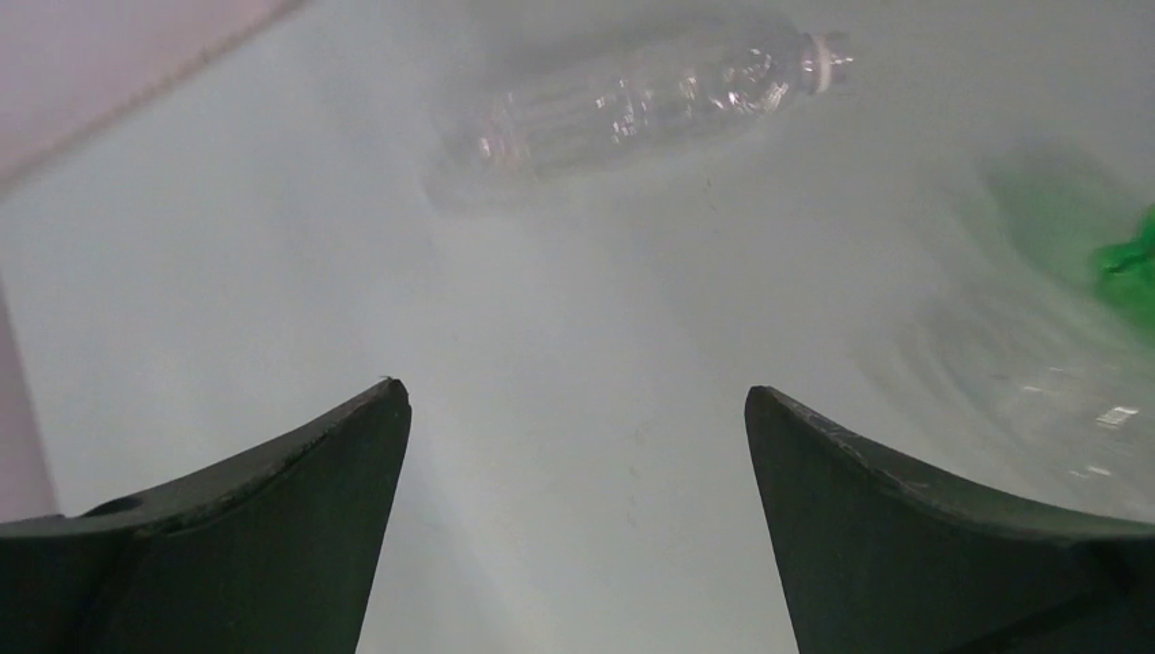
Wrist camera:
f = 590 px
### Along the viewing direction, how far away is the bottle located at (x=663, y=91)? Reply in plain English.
The z-distance from the camera to the bottle located at (x=663, y=91) is 37.0 centimetres.

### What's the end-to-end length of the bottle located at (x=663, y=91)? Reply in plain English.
The physical length of the bottle located at (x=663, y=91) comes to roughly 26.3 centimetres.

